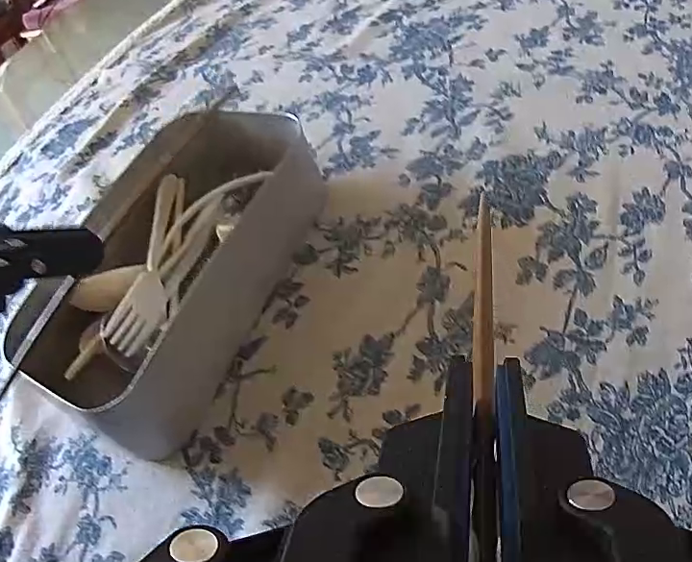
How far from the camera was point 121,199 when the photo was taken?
0.367 m

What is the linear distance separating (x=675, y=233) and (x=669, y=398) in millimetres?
99

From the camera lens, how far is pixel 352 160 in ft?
1.277

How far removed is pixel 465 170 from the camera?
1.155 ft

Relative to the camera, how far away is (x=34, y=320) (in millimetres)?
317

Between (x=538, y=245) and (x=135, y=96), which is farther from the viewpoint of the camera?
(x=135, y=96)

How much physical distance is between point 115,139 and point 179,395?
0.328 m

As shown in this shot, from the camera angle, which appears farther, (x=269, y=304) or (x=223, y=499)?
(x=269, y=304)

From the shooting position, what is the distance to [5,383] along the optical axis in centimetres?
35.5

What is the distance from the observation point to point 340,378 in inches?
11.26

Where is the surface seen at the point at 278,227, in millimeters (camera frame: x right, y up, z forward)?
(-38, 29, 328)

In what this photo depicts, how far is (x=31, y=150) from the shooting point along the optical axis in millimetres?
571

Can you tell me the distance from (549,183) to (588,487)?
277 mm

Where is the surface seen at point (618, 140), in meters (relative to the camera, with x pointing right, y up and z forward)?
(0.166, 0.086, 0.330)

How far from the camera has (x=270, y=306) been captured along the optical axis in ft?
1.080

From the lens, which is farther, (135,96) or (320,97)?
(135,96)

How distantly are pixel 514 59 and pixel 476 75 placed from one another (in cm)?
3.8

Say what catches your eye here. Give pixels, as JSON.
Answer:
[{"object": "pale chopstick", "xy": [484, 295]}]
